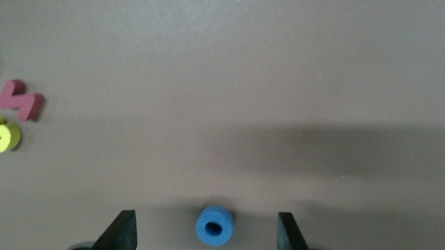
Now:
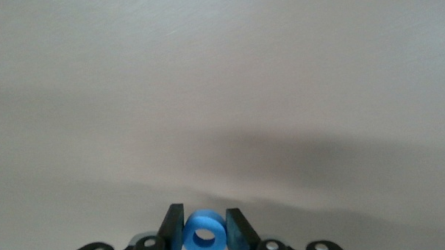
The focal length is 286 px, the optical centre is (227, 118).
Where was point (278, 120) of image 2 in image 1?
[366, 81]
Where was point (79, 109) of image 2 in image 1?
[148, 98]
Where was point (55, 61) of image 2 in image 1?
[119, 52]
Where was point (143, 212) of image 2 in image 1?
[226, 201]
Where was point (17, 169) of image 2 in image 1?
[93, 169]
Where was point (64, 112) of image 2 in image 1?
[133, 104]
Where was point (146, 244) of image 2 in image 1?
on the gripper
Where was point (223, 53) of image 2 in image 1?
[297, 15]
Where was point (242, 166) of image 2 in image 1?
[330, 138]
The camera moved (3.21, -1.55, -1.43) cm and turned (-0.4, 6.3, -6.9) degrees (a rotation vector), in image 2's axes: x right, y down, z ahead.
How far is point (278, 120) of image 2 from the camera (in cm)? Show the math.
Same point in image 1: (366, 81)
Lens distortion: small
With the camera's turn undone = (366, 81) rotated by (0.4, -6.3, 6.9) degrees = (332, 95)
Shift in x = 332 − 278 = 54 px
Pixels from centre = 332 − 227 = 105 px
Depth = (focal length × move right − pixels from centre × move ahead) / shift = (286 × 3.21 − 105 × (-1.43)) / 54 = (918.06 − (-150.15)) / 54 = 1068.21 / 54 = 19.8 cm
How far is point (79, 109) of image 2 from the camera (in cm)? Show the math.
Same point in image 1: (148, 98)
Lens distortion: small
With the camera's turn undone = (148, 98) rotated by (0.4, -6.3, 6.9) degrees = (116, 84)
Shift in x = 116 − 79 = 37 px
Pixels from centre = 116 − 227 = -111 px
Depth = (focal length × move right − pixels from centre × move ahead) / shift = (286 × 3.21 − (-111) × (-1.43)) / 37 = (918.06 − 158.73) / 37 = 759.33 / 37 = 20.5 cm
